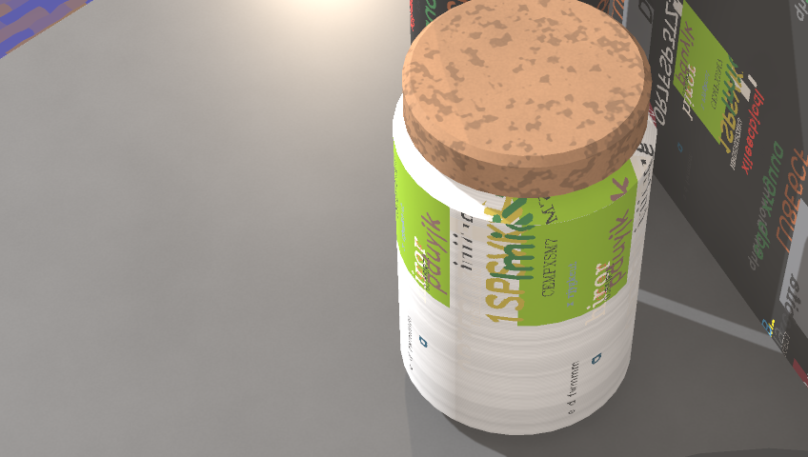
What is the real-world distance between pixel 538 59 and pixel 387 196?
13.7 centimetres

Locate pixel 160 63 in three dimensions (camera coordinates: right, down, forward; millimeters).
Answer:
(-83, -57, 642)

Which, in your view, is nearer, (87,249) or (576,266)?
(576,266)

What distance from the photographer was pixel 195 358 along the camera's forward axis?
559mm

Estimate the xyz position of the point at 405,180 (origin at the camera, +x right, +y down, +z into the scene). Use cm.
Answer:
(0.0, -1.2, 48.0)

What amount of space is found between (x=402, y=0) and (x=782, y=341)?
0.193 meters

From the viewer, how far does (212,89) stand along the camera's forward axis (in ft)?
2.079

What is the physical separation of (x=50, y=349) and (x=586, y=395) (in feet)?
0.530

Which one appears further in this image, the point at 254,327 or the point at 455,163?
the point at 254,327

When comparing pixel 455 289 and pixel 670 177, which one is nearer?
pixel 455 289

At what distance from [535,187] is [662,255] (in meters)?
0.136

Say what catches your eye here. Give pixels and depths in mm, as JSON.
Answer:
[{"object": "jar", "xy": [521, 210], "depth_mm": 463}]

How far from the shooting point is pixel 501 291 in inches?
19.05

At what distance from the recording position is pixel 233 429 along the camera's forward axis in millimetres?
542

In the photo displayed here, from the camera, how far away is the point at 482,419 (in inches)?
20.83

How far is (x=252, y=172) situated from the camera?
60.8 cm

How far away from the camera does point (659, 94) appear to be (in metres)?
0.578

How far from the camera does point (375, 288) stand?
0.575m
